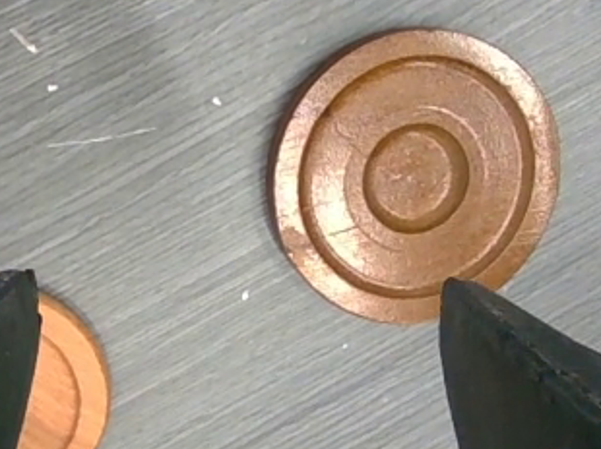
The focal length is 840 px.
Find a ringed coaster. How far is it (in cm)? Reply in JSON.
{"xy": [417, 140], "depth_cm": 30.3}
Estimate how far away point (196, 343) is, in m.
0.312
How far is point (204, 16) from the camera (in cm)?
28.5
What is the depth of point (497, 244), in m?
0.315
